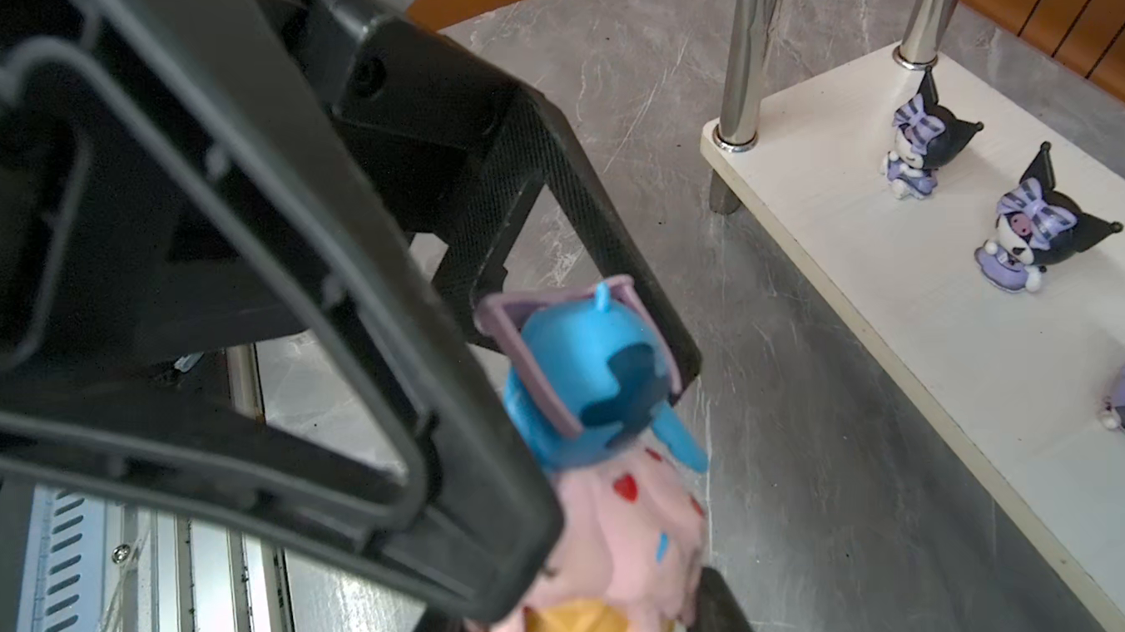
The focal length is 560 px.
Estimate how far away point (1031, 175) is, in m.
0.280
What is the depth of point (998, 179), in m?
0.350
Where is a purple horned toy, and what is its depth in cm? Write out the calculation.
Location: (930, 132)
Endpoints: (893, 118), (948, 161)
Size in the image = sqrt((948 - 893)**2 + (161 - 118)**2) = 70 px
Physical size ~ 3.8 cm
Depth = focal length * physical size / size in the image = 560 * 3.8 / 70 = 30.4 cm
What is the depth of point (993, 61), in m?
0.510
